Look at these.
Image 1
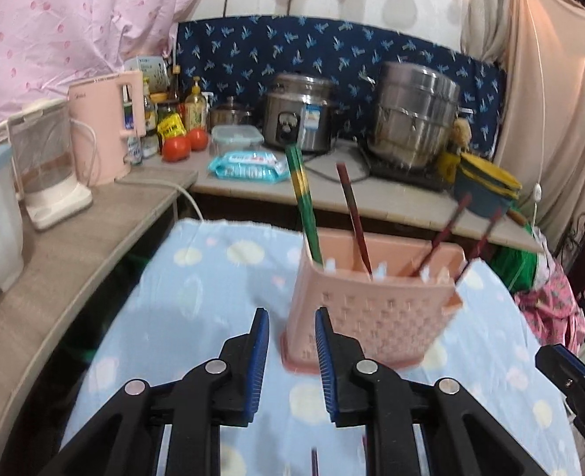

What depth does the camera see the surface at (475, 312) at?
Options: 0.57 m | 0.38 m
0.38 m

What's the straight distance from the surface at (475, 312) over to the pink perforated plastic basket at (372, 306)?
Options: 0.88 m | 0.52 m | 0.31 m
0.31 m

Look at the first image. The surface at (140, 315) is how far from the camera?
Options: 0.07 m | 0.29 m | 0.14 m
0.29 m

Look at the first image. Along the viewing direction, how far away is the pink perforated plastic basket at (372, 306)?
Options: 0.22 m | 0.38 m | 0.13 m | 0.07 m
0.22 m

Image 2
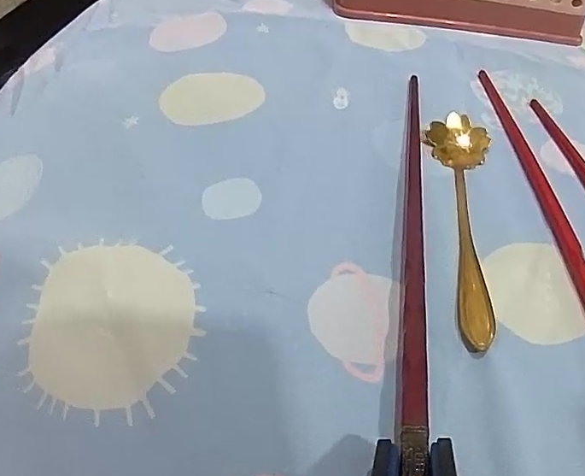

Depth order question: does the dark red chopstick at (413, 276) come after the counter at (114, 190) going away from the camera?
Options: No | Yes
No

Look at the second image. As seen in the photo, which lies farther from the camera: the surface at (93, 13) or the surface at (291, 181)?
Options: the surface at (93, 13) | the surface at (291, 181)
the surface at (93, 13)

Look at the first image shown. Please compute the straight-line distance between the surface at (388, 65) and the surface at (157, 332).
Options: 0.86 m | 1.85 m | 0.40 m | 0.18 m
0.86 m

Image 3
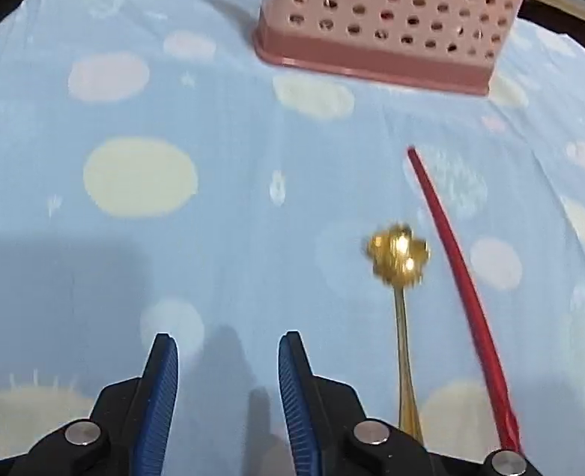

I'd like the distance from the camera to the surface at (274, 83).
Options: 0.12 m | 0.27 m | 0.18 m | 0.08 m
0.27 m

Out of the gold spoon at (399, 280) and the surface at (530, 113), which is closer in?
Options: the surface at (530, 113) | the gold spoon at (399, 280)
the gold spoon at (399, 280)

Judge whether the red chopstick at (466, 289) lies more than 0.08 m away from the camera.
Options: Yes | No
Yes

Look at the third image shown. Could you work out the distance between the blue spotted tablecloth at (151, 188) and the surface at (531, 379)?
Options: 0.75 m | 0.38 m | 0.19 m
0.19 m

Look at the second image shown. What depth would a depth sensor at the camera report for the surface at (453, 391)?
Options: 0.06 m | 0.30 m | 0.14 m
0.14 m

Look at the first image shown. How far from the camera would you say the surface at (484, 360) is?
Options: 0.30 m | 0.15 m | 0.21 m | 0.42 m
0.30 m

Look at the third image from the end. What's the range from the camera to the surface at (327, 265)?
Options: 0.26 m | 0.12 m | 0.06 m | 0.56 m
0.26 m

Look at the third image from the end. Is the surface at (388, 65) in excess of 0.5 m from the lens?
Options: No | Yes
Yes

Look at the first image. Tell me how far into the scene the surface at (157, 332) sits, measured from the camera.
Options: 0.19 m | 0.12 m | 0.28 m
0.28 m

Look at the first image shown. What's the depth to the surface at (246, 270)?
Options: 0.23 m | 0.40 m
0.40 m

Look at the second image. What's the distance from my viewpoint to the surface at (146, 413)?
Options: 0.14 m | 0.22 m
0.14 m

